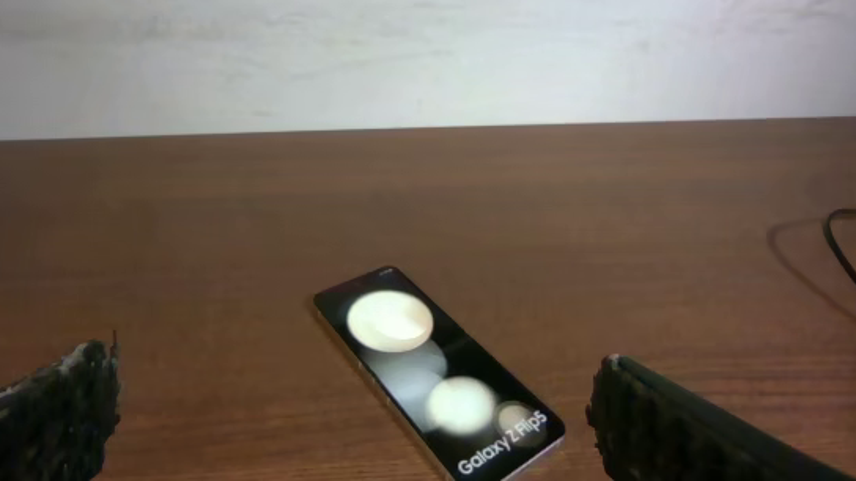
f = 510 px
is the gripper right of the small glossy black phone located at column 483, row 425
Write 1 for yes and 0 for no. 0
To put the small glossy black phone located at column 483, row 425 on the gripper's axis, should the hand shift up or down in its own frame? down
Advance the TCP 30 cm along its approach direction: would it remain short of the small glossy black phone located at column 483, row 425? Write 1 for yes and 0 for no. 0
